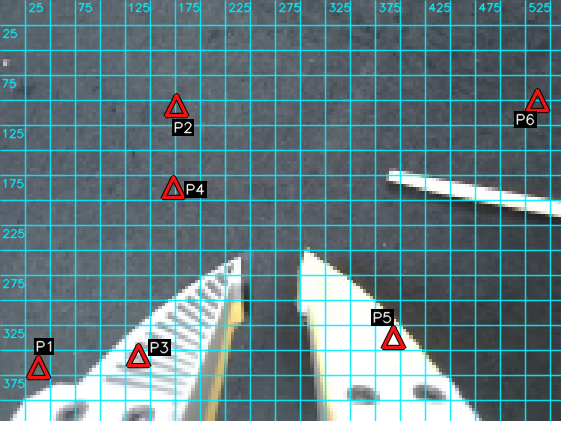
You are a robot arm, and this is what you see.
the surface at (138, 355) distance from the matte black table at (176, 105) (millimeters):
106
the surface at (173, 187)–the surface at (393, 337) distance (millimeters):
101
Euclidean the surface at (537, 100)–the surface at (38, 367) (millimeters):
216
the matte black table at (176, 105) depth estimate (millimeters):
163
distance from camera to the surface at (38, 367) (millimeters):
148
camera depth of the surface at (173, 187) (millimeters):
157
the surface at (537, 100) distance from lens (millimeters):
156
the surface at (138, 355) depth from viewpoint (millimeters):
87
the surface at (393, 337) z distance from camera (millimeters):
91
